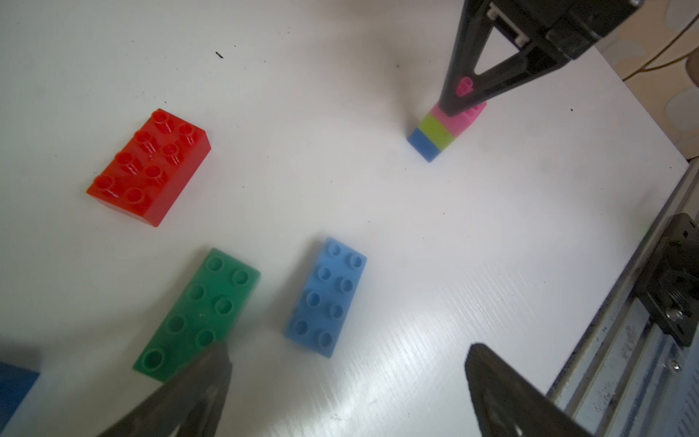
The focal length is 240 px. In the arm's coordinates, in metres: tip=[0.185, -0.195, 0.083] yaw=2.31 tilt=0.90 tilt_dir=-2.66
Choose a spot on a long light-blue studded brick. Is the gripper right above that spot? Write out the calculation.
Long light-blue studded brick: at (327, 297)
Where the gripper would land: (320, 346)
Gap right in the image ≈ 0.003 m
Gap up in the image ≈ 0.026 m
Image right, in the arm's axes = (cos(yaw), sin(yaw)) = (cos(2.31), sin(2.31)) = (-0.674, 0.739)
Image up, in the arm's axes = (-sin(yaw), cos(yaw)) = (-0.739, -0.674)
Move = gap right × image right + gap up × image up = 0.003 × (-0.674, 0.739) + 0.026 × (-0.739, -0.674) = (-0.021, -0.015) m
Goal = tip + move = (0.185, -0.195) + (-0.021, -0.015) = (0.164, -0.210) m
Length of the move = √((-0.021)² + (-0.015)²) = 0.026 m
Lined up (within 0.02 m)? 0.026 ≥ 0.02, so no
